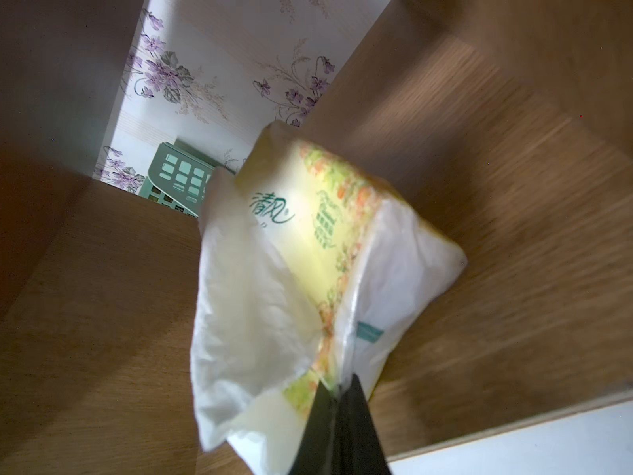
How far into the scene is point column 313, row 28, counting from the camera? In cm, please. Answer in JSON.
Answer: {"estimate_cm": 33.7}
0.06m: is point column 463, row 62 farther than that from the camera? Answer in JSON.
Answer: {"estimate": true}
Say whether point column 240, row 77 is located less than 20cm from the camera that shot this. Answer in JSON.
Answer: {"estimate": false}
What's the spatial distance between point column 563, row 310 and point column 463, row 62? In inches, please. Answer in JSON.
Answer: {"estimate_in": 4.5}
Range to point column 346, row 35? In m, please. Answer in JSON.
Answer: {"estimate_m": 0.344}
